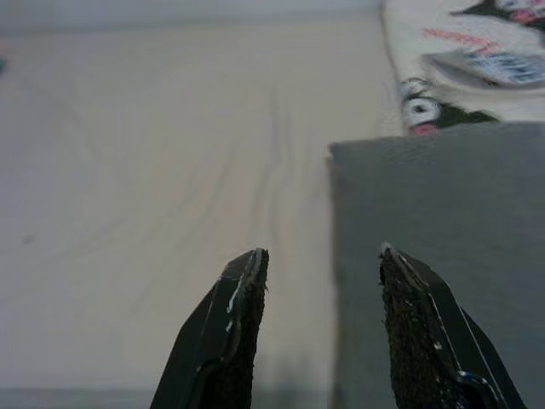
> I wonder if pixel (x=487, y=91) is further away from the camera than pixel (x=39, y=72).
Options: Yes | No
No
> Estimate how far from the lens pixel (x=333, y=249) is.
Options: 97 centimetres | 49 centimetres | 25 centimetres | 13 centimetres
49 centimetres
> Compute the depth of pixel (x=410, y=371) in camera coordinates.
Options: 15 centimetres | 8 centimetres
8 centimetres
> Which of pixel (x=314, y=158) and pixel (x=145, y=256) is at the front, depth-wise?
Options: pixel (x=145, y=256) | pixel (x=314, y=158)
pixel (x=145, y=256)
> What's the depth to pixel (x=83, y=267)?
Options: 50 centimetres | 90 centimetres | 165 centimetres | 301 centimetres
50 centimetres
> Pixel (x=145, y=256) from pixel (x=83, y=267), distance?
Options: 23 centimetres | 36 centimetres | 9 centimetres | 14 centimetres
9 centimetres
